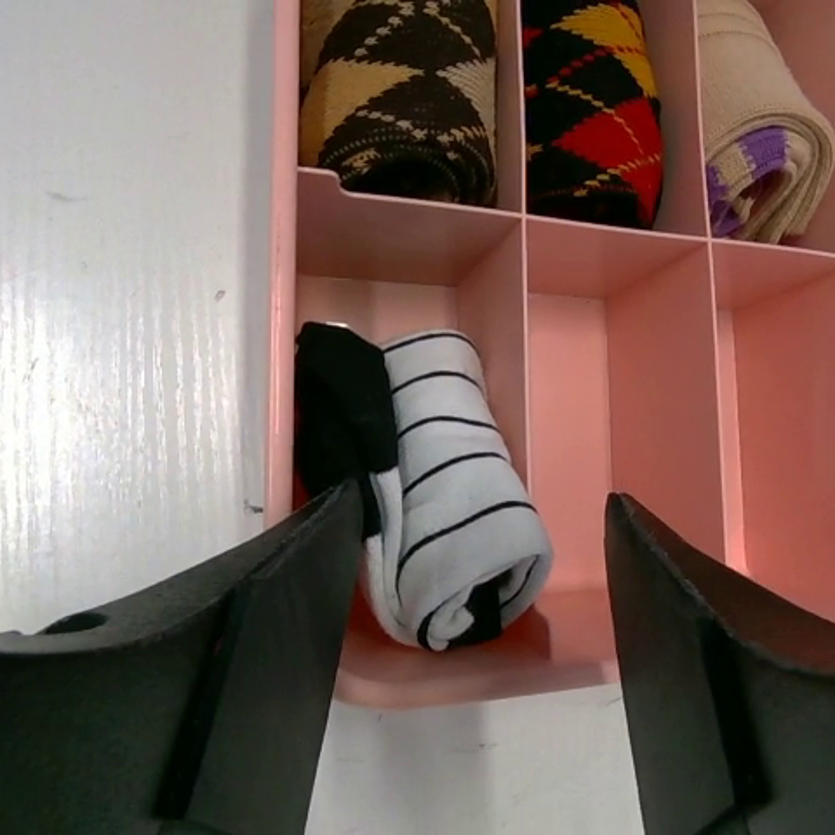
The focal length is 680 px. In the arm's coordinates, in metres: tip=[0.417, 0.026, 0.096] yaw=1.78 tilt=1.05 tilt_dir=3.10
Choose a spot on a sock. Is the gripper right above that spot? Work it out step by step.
Sock: pixel (472, 564)
Going straight down, the gripper lands at: (469, 502)
Offset right in the image ≈ -0.001 m
Offset up in the image ≈ -0.014 m
Image right, in the arm's axes = (cos(yaw), sin(yaw)) = (cos(1.78), sin(1.78)) = (-0.208, 0.978)
Image up, in the arm's axes = (-sin(yaw), cos(yaw)) = (-0.978, -0.208)
Move = offset right × image right + offset up × image up = -0.001 × (-0.208, 0.978) + (-0.014) × (-0.978, -0.208) = (0.014, 0.002) m
New position = tip + move = (0.417, 0.026) + (0.014, 0.002) = (0.431, 0.028) m
Distance to move = √(0.014² + 0.002²) = 0.014 m
Lined up (within 0.02 m)? 0.014 < 0.02, so yes
